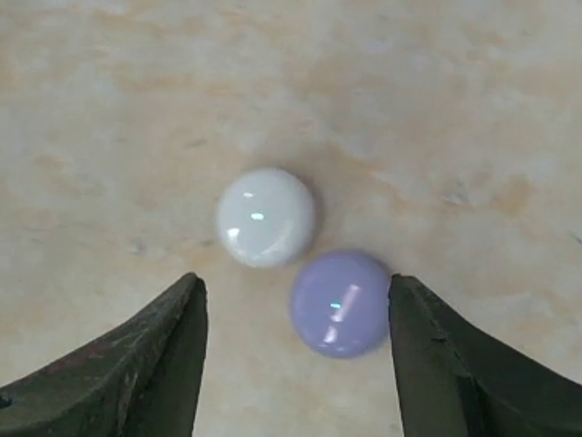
point x=345, y=348/point x=437, y=320 farther from lens: point x=345, y=348
camera-to-point x=484, y=117 distance (mm): 281
point x=486, y=108 camera distance (mm): 281
which nearer point x=359, y=159 or point x=447, y=311: point x=447, y=311
Euclidean distance point x=486, y=108 to point x=447, y=311 (mm): 189
